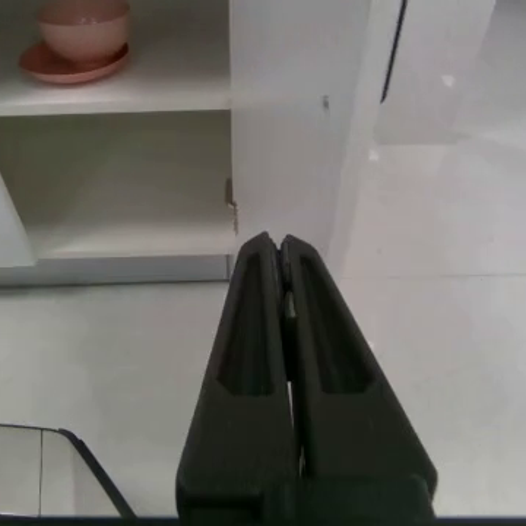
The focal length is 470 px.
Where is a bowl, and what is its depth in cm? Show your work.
Position in the image: (66, 27)
Opposite edges: (41, 32), (127, 32)
Span in the image = 127 - 41 = 86 px
Physical span ≈ 12.5 cm
Distance = focal length · physical span / span in the image = 470 · 12.5 / 86 = 68.3 cm
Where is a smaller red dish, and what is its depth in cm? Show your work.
Position in the image: (44, 65)
Opposite edges: (19, 62), (123, 66)
Span in the image = √((123 - 19)² + (66 - 62)²) = 104 px
Physical span ≈ 17.0 cm
Distance = focal length · physical span / span in the image = 470 · 17.0 / 104 = 76.8 cm
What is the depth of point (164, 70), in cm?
73.1
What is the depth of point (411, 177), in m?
1.22
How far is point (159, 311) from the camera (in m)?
0.92
